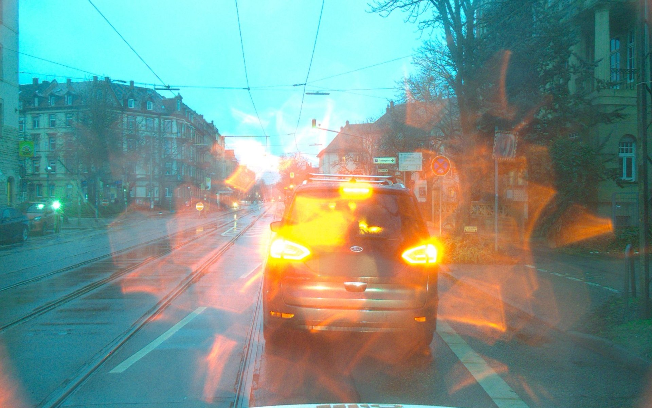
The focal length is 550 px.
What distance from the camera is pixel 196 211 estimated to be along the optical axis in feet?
152

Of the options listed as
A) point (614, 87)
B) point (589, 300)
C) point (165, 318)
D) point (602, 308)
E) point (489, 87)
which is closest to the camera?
point (165, 318)

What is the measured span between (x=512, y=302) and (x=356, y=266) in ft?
15.9

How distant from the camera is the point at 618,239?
16136 millimetres

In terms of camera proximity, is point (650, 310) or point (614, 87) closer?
point (650, 310)

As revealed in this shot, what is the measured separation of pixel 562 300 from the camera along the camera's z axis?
888cm

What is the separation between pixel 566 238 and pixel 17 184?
3444cm

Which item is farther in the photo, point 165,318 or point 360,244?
point 165,318

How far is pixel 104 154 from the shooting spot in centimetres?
5535

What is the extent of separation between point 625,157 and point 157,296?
20.0 meters

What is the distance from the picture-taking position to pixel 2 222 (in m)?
20.5

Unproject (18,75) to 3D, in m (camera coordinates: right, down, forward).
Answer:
(-20.99, -8.00, 36.78)

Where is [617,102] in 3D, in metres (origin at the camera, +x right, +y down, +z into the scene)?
(11.41, -3.71, 21.89)

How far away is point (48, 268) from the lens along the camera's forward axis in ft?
43.0

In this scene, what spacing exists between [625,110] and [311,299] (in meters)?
21.0

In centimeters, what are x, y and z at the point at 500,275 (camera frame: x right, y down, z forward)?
(371, 156, 1207)

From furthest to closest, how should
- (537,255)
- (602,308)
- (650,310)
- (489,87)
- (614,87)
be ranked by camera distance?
(614,87)
(489,87)
(537,255)
(602,308)
(650,310)

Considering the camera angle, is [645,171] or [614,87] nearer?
[645,171]

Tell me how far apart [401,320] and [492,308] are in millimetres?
3958

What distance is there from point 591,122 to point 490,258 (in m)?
11.4

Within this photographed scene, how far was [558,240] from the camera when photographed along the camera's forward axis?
16828 millimetres

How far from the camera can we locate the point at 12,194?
36.4 metres

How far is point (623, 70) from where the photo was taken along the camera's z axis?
23360 millimetres
